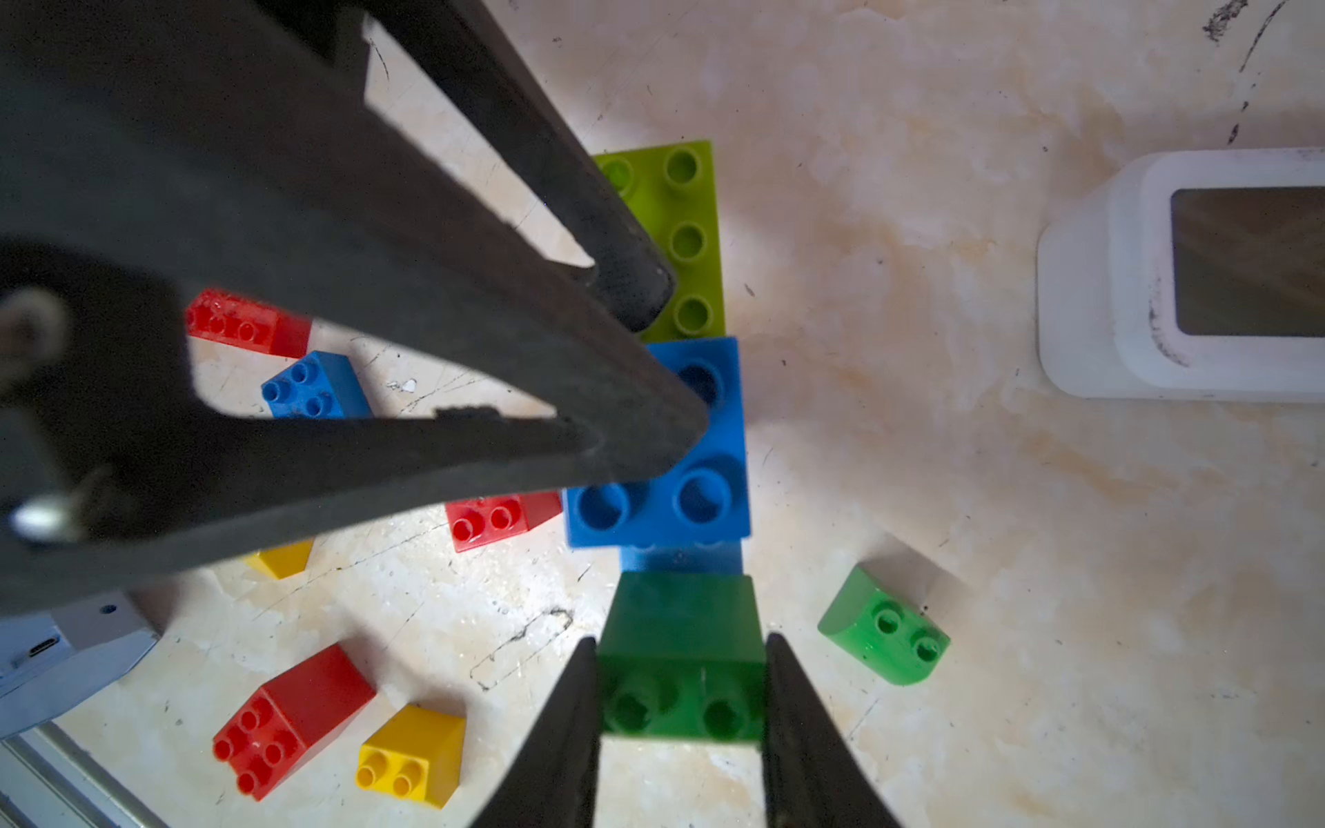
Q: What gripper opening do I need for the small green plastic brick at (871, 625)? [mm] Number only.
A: 28
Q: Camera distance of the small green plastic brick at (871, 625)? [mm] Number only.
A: 173
